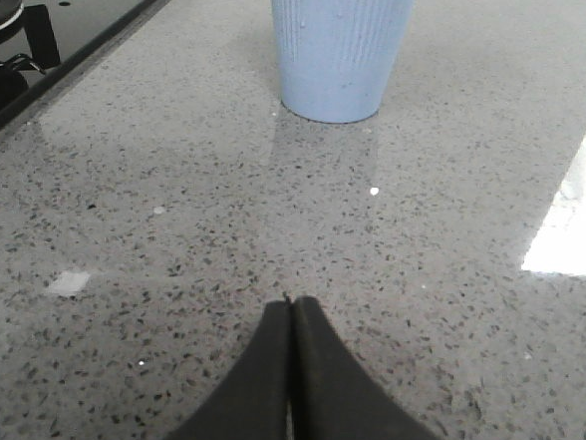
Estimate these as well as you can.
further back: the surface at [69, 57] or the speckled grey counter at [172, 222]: The surface at [69, 57].
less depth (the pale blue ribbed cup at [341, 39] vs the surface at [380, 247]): The surface at [380, 247].
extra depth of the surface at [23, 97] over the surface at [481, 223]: 50mm.
